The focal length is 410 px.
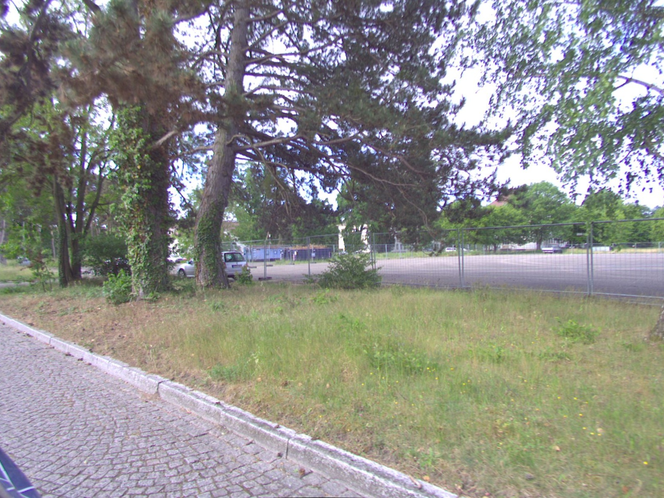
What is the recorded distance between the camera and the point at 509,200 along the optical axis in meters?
9.74

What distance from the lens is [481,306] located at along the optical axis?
26.7 ft

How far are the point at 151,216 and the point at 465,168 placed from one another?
7.19m

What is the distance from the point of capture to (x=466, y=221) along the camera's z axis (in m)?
11.9

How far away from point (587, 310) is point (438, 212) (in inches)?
175

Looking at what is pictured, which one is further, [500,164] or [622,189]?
[500,164]

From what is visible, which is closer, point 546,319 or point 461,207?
point 546,319

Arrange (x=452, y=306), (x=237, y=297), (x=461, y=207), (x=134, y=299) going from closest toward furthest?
(x=452, y=306) → (x=134, y=299) → (x=237, y=297) → (x=461, y=207)

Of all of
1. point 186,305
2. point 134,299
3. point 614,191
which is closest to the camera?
point 614,191

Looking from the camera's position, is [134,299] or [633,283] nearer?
[134,299]

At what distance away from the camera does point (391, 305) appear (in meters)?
8.58

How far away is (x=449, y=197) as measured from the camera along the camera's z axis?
10.4 meters

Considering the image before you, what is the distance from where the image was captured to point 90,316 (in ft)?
28.6

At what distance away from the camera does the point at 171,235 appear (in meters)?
10.3

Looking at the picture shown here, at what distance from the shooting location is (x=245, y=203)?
19069 mm

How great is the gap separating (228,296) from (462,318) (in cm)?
615

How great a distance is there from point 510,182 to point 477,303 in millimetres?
2774

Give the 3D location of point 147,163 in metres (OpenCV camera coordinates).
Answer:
(-4.25, -1.92, 9.43)

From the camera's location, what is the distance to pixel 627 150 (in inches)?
239

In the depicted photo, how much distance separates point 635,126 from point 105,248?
1735cm

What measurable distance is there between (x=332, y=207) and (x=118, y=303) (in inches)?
430

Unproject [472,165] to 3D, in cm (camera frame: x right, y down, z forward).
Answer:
(294, -170, 874)

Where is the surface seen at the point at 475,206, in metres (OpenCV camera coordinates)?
(3.57, -1.03, 10.42)
